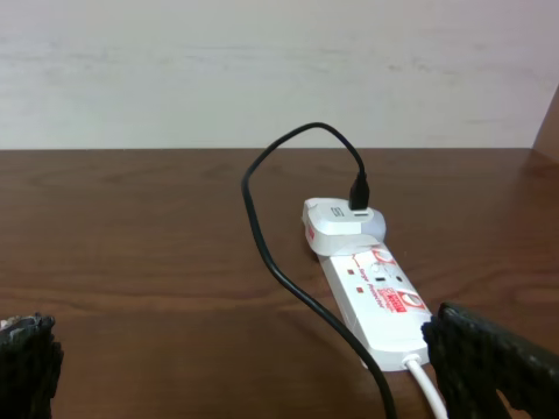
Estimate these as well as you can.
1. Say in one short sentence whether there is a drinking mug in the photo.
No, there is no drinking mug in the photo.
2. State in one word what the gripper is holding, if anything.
Nothing
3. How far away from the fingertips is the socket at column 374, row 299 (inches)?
approximately 9.4 inches
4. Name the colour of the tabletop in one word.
Brown
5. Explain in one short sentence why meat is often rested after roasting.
Resting helps the meat keep its juices when it is cut.
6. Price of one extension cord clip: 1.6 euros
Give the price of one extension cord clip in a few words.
1.6 euros
